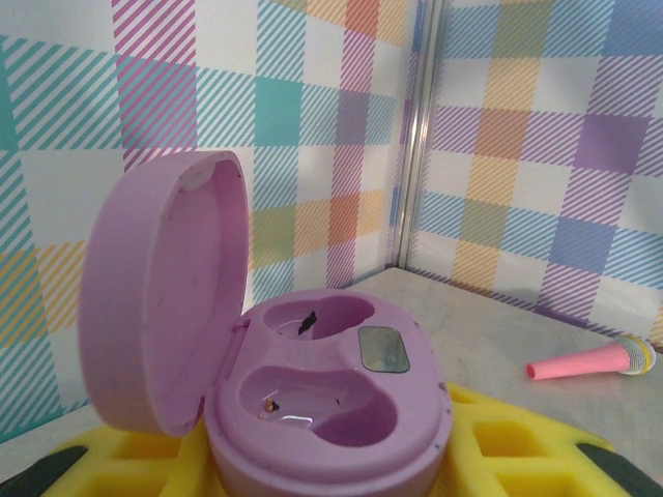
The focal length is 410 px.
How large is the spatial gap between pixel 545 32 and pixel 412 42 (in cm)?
22.9

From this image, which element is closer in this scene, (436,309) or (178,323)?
(178,323)

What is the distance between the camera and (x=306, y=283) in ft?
2.306

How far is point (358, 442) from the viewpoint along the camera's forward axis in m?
0.065

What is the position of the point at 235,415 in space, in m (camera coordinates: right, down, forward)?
(-0.013, 0.025, 0.060)

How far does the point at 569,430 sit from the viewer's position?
0.065 meters

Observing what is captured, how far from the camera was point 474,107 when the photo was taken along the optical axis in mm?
784

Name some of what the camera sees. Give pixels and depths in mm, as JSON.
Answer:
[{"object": "open charging case", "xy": [320, 414], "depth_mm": 66}]

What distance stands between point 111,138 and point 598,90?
0.724 metres

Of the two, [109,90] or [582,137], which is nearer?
[109,90]

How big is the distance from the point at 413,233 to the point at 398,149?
0.193 metres

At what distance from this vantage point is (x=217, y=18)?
1.484ft

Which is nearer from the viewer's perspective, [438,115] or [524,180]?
[524,180]

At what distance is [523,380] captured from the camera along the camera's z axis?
1.688ft

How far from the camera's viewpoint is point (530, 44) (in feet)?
2.311

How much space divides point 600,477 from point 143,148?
0.458m

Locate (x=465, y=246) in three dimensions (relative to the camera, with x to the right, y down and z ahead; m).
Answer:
(0.293, -0.006, 0.852)

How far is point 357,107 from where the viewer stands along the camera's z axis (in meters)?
0.697
